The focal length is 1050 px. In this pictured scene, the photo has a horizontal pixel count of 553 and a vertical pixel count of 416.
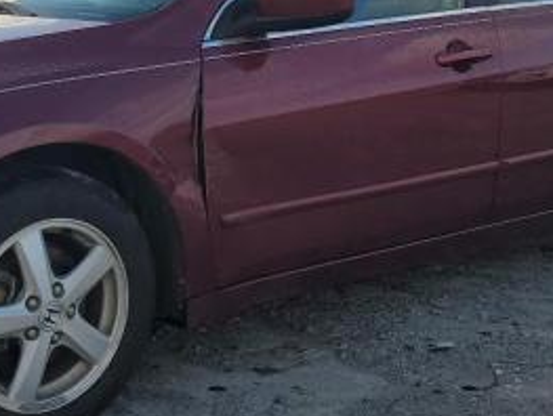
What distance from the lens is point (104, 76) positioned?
273 centimetres

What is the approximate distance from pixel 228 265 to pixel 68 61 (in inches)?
30.1

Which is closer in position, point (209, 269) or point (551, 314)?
point (209, 269)

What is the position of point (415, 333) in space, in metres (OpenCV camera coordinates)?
(0.47, 0.42, 3.69)

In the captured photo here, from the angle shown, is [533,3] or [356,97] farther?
[533,3]

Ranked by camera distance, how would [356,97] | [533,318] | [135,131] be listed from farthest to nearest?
[533,318] → [356,97] → [135,131]

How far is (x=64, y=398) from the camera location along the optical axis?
2.72m

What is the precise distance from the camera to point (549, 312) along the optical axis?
13.1 ft

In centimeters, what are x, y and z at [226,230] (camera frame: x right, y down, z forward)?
(-15, 6, 300)

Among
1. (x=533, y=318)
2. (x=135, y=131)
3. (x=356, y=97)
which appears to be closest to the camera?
(x=135, y=131)

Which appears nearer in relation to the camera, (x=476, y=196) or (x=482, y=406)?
(x=482, y=406)

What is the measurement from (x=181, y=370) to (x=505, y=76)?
1.55 meters

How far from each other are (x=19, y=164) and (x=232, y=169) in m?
0.64

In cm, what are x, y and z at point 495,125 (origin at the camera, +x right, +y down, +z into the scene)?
(75, -29, 376)

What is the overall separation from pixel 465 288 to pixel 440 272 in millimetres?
201

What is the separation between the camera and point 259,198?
3.06 m

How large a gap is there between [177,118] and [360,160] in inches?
28.0

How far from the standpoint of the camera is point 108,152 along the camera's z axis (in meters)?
2.77

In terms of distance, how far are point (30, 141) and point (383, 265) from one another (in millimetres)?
1422

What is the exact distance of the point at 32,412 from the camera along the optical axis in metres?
2.65

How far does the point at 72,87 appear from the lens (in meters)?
2.66

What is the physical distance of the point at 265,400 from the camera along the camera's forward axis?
3.09 meters

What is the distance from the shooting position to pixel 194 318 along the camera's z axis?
301cm
